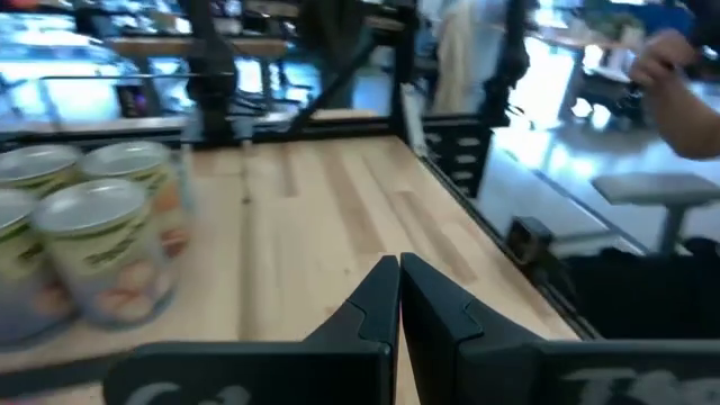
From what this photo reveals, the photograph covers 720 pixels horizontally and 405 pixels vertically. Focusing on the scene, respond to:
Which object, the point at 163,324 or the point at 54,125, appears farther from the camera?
the point at 54,125

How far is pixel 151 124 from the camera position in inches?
29.79

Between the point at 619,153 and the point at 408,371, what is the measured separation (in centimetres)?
343.9

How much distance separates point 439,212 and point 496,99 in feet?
1.343

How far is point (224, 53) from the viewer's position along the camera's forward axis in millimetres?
635

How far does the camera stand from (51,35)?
360.2 centimetres

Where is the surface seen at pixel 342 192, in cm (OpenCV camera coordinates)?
(-3.3, -2.1, 57.1)

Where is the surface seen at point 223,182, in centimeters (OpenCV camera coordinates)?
(-18.9, -3.2, 49.0)

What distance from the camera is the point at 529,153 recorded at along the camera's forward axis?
294.0 centimetres

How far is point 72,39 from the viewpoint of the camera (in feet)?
12.008

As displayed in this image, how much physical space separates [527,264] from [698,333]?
1.081 ft

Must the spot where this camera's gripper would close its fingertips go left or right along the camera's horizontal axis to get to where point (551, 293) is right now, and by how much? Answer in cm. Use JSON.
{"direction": "right", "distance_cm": 19.8}

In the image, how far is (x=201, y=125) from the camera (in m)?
0.699

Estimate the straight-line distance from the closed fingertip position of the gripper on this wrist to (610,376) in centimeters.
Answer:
7.5

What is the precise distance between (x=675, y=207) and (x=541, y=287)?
1.736ft

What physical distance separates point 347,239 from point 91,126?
2.022 ft

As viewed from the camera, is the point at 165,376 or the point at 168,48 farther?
the point at 168,48

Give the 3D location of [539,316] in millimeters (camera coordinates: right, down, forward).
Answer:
(182, 114, 375)

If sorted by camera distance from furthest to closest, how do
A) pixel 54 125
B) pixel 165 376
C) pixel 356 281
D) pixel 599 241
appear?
pixel 599 241, pixel 54 125, pixel 356 281, pixel 165 376

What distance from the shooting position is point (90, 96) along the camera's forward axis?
3.363 metres

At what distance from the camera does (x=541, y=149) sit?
3.048 metres

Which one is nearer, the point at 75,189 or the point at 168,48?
the point at 75,189

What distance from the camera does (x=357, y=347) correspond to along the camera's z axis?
0.117 feet

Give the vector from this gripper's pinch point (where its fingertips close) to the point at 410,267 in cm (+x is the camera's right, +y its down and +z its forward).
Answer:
(0.2, -0.3, -1.4)

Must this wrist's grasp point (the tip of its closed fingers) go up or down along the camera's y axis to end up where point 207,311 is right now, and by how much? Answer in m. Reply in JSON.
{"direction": "down", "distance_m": 0.071}

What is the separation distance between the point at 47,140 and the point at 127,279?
0.584 metres

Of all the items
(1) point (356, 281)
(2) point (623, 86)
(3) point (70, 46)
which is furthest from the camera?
(3) point (70, 46)
